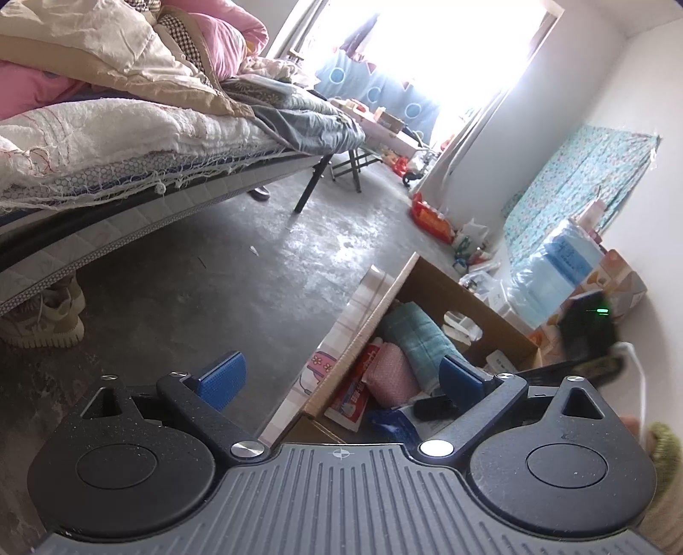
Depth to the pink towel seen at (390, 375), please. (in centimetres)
35.1
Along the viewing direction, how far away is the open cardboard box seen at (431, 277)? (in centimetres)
49.3
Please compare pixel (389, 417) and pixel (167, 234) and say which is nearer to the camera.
pixel (389, 417)
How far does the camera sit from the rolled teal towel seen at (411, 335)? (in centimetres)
40.8
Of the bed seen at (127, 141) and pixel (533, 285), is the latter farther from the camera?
Yes
